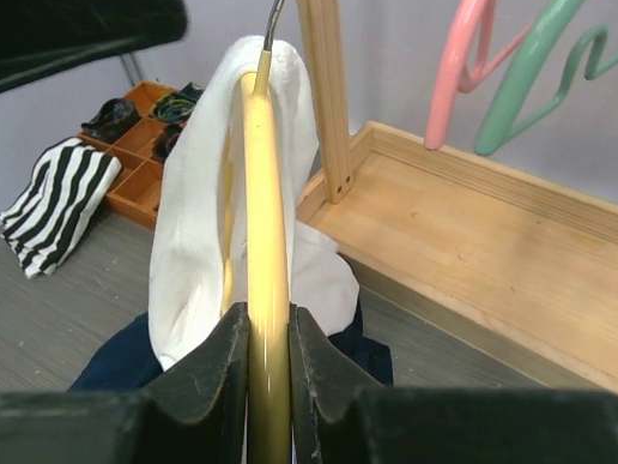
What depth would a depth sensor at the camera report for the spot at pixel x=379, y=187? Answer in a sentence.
The spot at pixel x=379, y=187 is at a depth of 27.8 in.
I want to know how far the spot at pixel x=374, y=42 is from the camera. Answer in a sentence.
The distance from the camera to the spot at pixel x=374, y=42 is 26.8 in.
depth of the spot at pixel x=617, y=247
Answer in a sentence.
Along the camera's viewing axis, the spot at pixel x=617, y=247 is 23.7 in out.
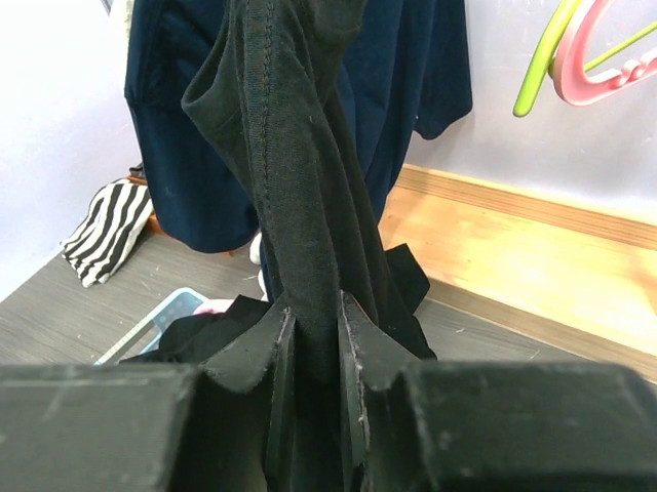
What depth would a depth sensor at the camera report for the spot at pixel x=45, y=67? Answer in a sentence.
The spot at pixel x=45, y=67 is at a depth of 30.0 in.
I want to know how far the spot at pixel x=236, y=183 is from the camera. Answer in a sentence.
The distance from the camera to the spot at pixel x=236, y=183 is 19.3 in.
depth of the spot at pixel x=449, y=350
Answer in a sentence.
Along the camera's viewing axis, the spot at pixel x=449, y=350 is 21.0 in out.
